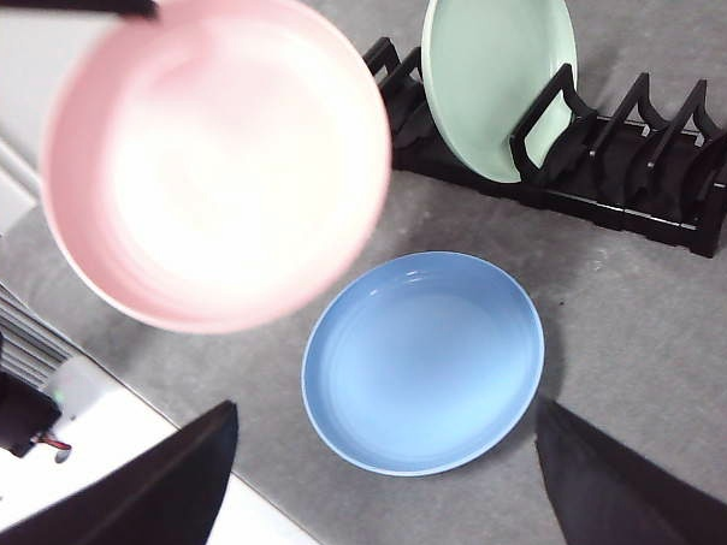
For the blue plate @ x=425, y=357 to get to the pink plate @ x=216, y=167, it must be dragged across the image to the left.
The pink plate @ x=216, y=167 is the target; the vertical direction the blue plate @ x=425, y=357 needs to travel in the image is up.
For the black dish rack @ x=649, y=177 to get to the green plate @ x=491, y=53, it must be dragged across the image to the left.
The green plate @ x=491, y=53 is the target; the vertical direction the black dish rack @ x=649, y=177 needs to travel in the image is up.
